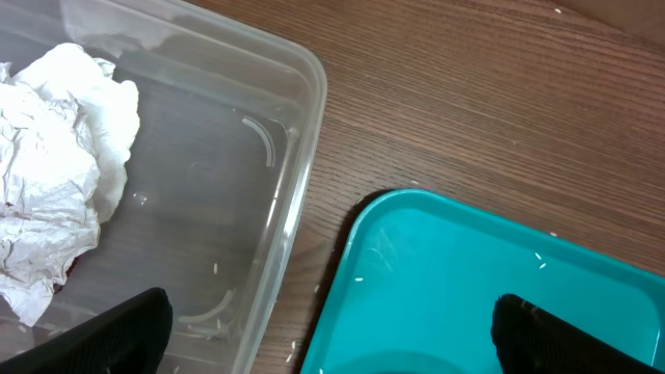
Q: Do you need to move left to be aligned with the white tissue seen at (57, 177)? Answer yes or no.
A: Yes
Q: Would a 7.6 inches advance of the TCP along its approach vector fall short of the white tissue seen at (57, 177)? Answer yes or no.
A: No
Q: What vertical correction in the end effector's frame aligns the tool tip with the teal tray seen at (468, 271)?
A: Go 4.1 inches down.
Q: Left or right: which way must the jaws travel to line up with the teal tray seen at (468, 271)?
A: The teal tray seen at (468, 271)? right.
